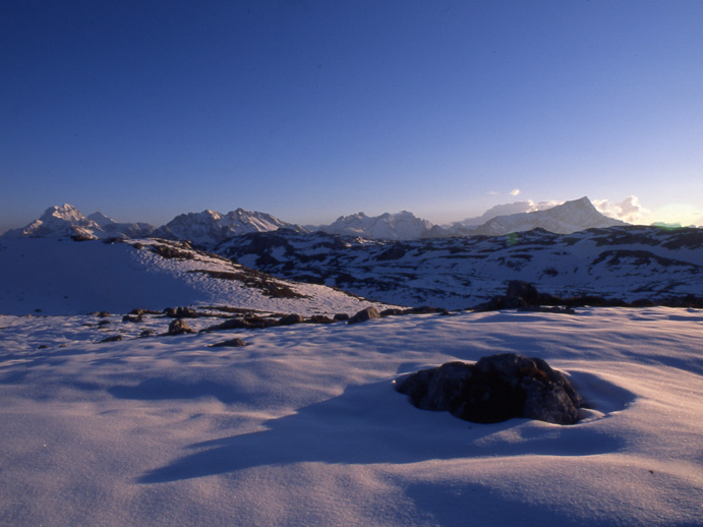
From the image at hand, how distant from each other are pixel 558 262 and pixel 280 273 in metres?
52.5

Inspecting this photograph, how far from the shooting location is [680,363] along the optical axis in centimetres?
592

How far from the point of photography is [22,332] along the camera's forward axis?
12315mm

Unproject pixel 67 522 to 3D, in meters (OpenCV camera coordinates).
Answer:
(-1.80, 1.64, 2.18)

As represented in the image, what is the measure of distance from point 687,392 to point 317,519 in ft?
17.3

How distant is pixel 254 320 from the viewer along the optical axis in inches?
520

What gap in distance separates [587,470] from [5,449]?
4799 mm

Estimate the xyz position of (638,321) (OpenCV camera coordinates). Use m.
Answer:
(6.91, 1.42, 8.97)

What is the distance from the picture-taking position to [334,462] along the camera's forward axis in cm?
306

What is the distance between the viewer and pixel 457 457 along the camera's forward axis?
3250 millimetres

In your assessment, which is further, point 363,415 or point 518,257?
point 518,257

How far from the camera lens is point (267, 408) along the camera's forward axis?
4596mm

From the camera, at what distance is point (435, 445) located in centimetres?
358

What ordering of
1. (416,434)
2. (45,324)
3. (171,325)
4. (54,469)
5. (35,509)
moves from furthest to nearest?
(45,324) → (171,325) → (416,434) → (54,469) → (35,509)

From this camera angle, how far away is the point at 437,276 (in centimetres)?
6430

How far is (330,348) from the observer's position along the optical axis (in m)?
7.52

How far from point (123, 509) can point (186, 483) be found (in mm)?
411

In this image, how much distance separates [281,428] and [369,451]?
1021mm

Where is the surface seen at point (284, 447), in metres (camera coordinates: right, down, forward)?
(-0.63, 1.72, 3.31)

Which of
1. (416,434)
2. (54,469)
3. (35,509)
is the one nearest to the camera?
(35,509)

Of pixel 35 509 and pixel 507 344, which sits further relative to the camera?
pixel 507 344

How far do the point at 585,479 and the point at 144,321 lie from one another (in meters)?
16.3
